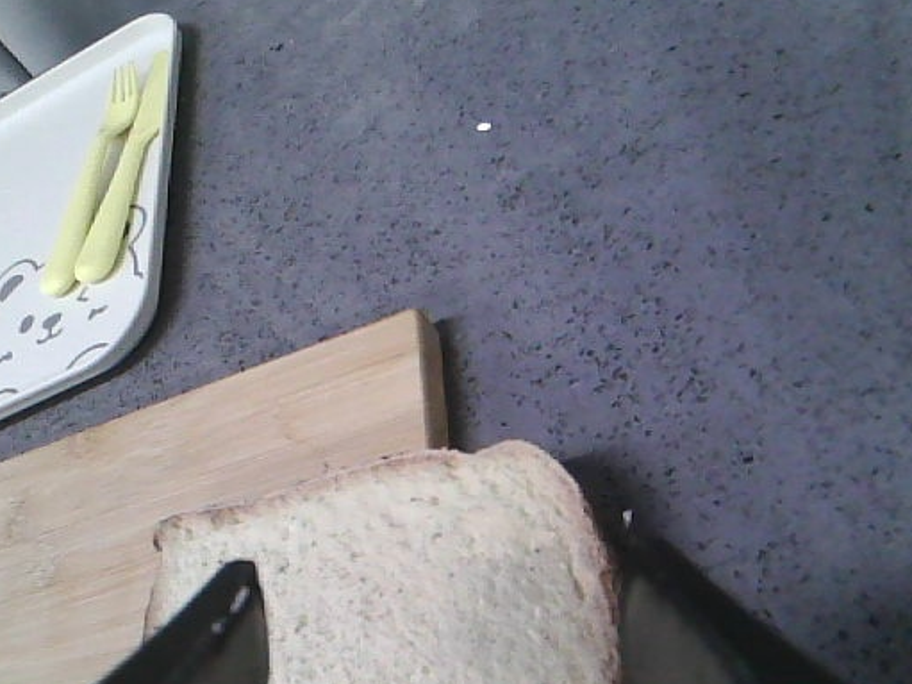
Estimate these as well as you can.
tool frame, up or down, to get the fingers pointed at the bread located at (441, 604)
down

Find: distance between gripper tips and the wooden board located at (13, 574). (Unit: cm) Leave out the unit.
26

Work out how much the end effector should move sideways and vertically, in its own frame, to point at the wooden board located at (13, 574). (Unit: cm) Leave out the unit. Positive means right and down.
-15, 11

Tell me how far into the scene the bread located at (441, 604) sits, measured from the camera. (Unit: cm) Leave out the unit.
21

